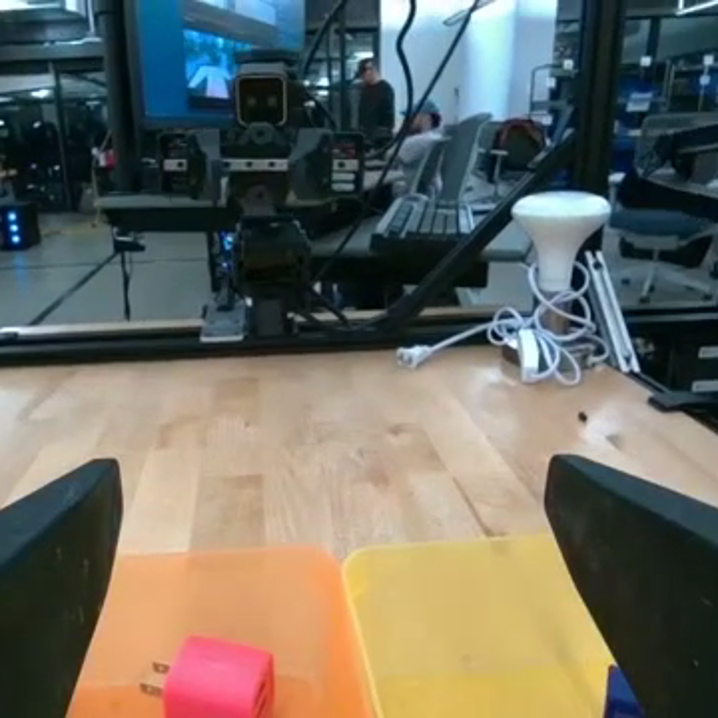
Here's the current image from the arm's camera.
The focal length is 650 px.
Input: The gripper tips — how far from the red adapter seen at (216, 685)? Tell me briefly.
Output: Straight-line range from the fingertips to the red adapter seen at (216, 685): 19.1 centimetres.
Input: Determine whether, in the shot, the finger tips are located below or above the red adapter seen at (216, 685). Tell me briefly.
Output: The finger tips appear above the red adapter seen at (216, 685) in the shot.
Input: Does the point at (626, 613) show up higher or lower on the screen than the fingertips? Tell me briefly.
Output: The point at (626, 613) is lower in the photo.
